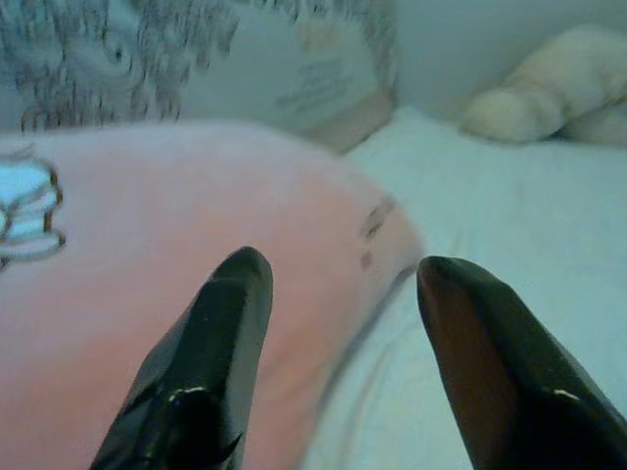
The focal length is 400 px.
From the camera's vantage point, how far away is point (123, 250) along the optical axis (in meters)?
0.190

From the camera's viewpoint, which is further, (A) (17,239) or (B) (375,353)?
(B) (375,353)

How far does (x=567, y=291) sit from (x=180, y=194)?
1.306ft

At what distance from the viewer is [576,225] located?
1.841 feet

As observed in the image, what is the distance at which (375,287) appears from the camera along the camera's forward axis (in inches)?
11.02

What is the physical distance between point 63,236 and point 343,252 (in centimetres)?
15.7

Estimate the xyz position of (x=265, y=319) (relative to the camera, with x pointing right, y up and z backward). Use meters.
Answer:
(-0.012, -0.021, -0.097)

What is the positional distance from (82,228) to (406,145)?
0.782 m

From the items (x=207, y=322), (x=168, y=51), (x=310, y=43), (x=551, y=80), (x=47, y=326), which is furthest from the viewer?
(x=551, y=80)

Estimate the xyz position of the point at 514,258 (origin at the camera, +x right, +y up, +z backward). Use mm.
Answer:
(237, -28, -469)

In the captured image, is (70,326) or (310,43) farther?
(310,43)

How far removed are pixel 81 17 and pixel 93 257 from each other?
0.219 meters

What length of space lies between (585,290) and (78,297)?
46.2 cm

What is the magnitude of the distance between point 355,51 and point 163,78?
0.618 m

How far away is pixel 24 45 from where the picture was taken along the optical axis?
10.20 inches

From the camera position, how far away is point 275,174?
288 millimetres

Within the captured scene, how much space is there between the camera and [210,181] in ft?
0.829

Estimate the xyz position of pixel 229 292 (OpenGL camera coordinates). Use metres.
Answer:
(-0.016, -0.011, -0.075)

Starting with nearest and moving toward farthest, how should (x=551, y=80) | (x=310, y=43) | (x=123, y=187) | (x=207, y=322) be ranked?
(x=207, y=322) → (x=123, y=187) → (x=310, y=43) → (x=551, y=80)

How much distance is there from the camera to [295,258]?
23.4 centimetres

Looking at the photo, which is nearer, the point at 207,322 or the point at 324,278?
the point at 207,322

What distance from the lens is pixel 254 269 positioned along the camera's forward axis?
89 millimetres

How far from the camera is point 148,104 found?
0.361m
